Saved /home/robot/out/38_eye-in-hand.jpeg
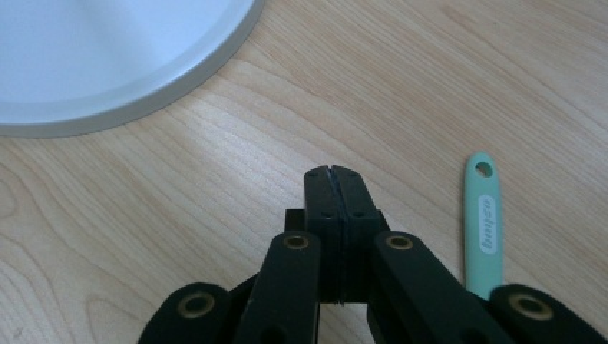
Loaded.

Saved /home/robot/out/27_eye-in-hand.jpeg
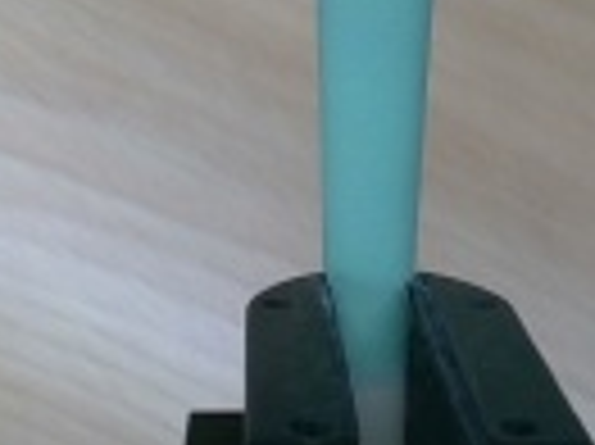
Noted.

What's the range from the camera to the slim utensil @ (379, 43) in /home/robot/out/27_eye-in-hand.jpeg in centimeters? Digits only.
8.6

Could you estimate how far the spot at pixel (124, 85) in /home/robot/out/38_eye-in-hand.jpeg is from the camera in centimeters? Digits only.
14.6

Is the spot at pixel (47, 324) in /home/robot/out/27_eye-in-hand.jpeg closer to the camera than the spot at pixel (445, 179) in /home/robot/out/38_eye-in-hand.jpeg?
No.

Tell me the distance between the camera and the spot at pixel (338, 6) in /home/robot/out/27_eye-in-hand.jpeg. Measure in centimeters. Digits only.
8.6

